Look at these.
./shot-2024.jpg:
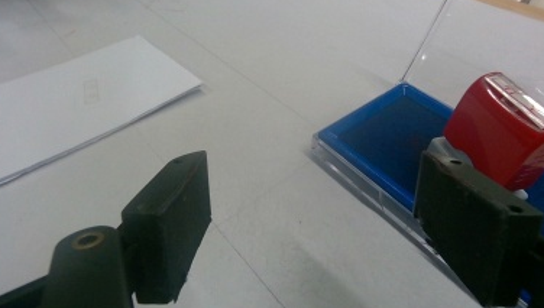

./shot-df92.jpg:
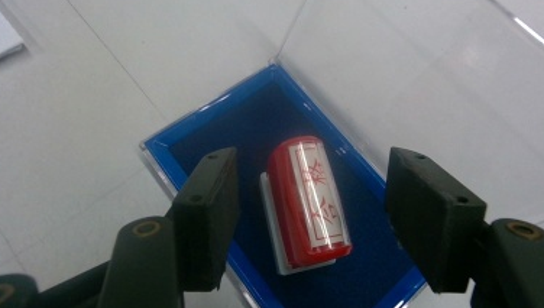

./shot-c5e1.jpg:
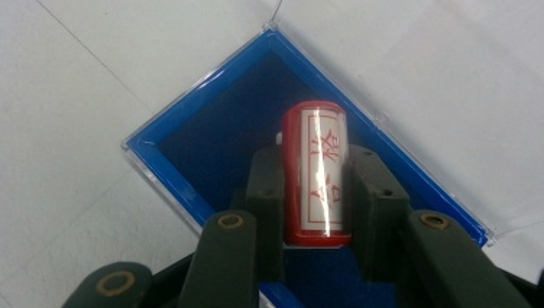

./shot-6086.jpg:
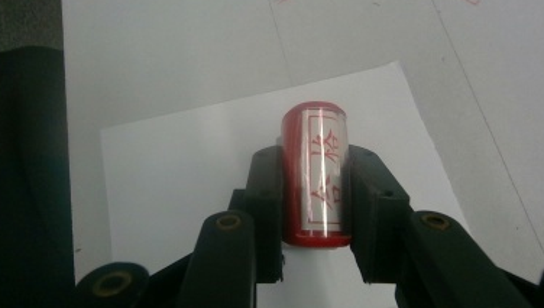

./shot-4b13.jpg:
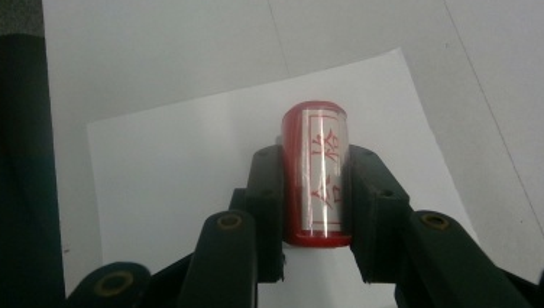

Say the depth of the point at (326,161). It's roughly 9.2 centimeters from the lens.
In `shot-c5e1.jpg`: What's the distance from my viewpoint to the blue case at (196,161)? 13.0 centimeters, roughly.
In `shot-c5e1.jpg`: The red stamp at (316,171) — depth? I'd estimate 9.2 centimeters.
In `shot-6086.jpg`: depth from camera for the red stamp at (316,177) Around 9.1 centimeters.
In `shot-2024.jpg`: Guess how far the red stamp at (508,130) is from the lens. About 12.0 centimeters from the camera.
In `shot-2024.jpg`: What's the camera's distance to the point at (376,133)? Close to 18.3 centimeters.
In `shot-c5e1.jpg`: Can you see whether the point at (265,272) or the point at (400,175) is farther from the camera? It would be the point at (400,175).
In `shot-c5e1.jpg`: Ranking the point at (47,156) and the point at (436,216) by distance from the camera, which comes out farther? The point at (47,156) is further.
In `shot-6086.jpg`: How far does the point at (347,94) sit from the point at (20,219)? Best guess: 20.3 centimeters.
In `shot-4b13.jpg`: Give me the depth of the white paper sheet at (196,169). It's 13.5 centimeters away.
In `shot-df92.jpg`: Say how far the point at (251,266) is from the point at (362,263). Around 5.1 centimeters, point to point.
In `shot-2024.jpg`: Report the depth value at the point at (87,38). Looks like 29.7 centimeters.
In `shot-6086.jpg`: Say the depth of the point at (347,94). Depth: 15.4 centimeters.
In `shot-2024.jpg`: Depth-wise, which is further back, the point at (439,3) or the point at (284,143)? The farther one is the point at (439,3).
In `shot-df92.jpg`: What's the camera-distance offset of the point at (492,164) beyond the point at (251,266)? Close to 4.4 centimeters.
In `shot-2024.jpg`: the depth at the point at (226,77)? Around 25.0 centimeters.
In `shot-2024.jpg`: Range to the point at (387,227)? I'd estimate 15.9 centimeters.
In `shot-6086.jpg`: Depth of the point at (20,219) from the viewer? I'd estimate 19.3 centimeters.
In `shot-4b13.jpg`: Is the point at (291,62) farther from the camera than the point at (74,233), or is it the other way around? the point at (291,62)
